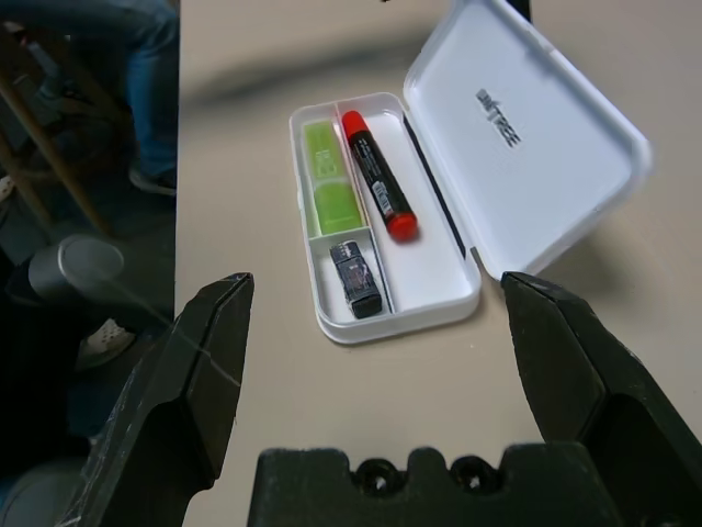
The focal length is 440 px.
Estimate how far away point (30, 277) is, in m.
0.412
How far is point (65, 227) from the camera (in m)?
1.352
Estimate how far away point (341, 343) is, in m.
0.220
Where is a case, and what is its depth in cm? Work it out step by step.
Position in the image: (510, 156)
Opposite edges: (309, 266), (582, 77)
Span in pixels = √((582 − 309)² + (266 − 77)²) = 332 px
Actual span ≈ 16.5 cm
Distance = focal length × actual span / span in pixels = 440 × 16.5 / 332 = 21.9 cm
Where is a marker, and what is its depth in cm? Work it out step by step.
Position in the image: (396, 211)
Opposite edges: (366, 182), (390, 170)
Span in pixels = √((390 − 366)² + (182 − 170)²) = 27 px
Actual span ≈ 1.7 cm
Distance = focal length × actual span / span in pixels = 440 × 1.7 / 27 = 27.7 cm
